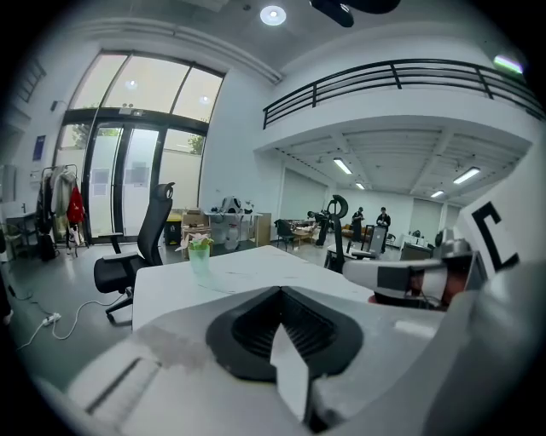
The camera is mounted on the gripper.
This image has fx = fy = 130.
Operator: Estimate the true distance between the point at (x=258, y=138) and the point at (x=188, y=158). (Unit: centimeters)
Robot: 171.4 cm
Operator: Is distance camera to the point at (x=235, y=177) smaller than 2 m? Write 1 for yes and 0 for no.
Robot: 0
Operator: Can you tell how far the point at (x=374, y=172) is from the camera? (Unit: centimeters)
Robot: 344.1 cm
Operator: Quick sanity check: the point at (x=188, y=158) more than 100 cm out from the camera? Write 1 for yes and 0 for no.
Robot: 1
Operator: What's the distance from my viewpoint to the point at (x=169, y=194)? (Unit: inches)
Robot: 38.2 in
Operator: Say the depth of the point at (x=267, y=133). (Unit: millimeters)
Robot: 2607 mm
